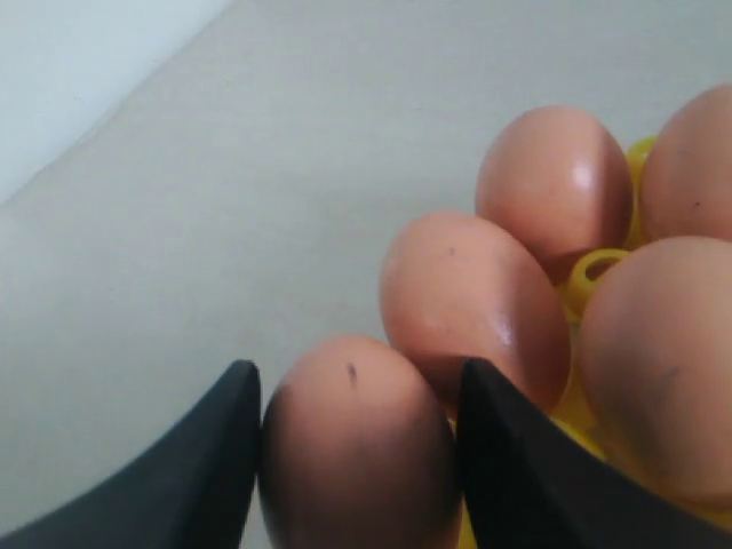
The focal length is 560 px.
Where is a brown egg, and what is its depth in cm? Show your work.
Location: (356, 459)
Opposite edges: (263, 442), (452, 442)
Size in the image = 452 - 263 = 189 px
Actual size ≈ 3.6 cm
Depth = focal length × actual size / size in the image = 560 × 3.6 / 189 = 10.7 cm
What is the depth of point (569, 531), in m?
0.06
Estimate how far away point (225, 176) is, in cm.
39.2
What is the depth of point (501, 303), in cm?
12.3
